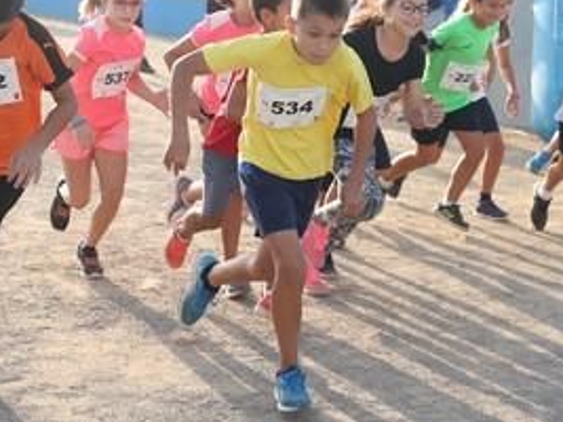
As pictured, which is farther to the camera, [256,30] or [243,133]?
[256,30]

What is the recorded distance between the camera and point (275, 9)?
21.0ft

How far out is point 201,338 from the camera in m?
6.25

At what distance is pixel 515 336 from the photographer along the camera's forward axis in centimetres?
644

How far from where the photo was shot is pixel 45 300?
22.1ft

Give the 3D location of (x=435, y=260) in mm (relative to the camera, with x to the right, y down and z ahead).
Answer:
(781, 251, 7800)

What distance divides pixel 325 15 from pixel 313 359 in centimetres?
147

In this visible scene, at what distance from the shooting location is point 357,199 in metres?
5.59

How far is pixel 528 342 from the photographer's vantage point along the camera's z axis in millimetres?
6354

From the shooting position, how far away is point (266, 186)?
5455 mm

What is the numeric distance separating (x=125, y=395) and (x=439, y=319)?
1.75 metres

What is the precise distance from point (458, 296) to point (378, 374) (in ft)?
4.39

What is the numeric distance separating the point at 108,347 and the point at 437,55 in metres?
2.95

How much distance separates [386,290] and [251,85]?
1909 millimetres

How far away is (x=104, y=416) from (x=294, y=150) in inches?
45.7

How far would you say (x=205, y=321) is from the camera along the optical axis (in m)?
6.53

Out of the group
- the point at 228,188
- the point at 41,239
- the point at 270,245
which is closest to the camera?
the point at 270,245

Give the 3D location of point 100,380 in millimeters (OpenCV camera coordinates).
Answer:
(-672, 629, 5618)

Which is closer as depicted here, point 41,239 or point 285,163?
point 285,163

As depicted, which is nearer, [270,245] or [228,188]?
[270,245]

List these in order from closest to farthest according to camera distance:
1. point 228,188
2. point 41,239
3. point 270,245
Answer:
point 270,245 → point 228,188 → point 41,239

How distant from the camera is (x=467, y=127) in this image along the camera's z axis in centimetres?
828

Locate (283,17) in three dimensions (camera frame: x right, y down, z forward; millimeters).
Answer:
(9, -813, 6390)
